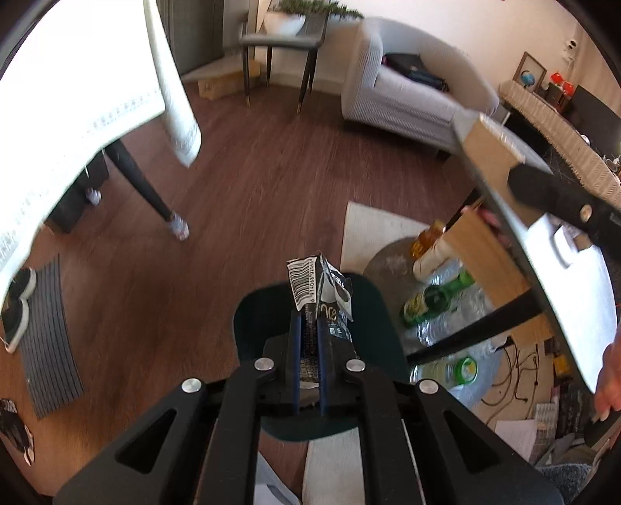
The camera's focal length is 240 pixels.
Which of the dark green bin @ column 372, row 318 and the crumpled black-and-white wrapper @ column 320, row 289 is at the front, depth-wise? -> the crumpled black-and-white wrapper
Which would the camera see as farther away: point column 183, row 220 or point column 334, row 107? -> point column 334, row 107
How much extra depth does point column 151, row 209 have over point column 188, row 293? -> 120mm
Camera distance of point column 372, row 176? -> 930mm
